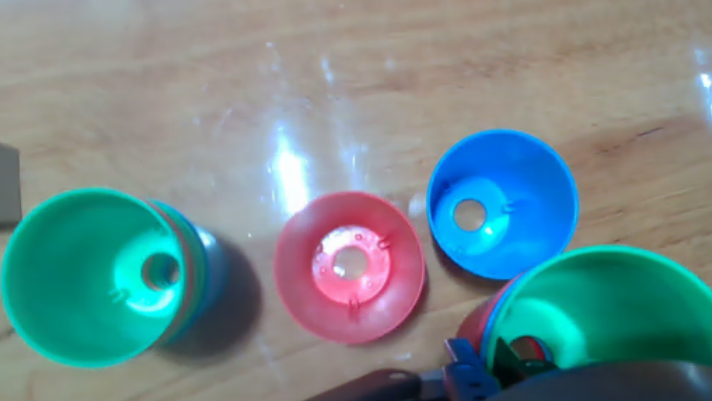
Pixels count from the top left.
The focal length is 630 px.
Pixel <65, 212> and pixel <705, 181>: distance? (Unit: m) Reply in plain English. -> approx 0.379 m
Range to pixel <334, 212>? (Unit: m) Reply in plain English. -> Around 0.363 m.
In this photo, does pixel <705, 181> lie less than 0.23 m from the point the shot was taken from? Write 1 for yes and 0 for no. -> 0
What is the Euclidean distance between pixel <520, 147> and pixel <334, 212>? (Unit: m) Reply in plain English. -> Just about 0.109 m.
